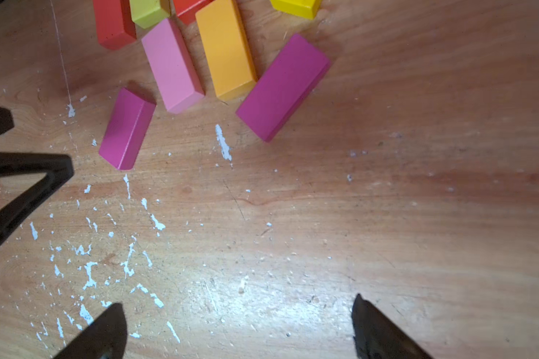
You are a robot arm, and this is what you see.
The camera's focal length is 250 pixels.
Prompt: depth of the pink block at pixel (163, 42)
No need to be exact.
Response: 19 cm

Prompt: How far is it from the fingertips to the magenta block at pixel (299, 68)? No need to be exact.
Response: 13 cm

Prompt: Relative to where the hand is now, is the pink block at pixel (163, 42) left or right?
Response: Left

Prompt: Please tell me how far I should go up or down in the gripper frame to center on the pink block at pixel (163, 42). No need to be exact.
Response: Up 9 cm

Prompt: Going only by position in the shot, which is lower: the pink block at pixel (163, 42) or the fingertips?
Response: The fingertips

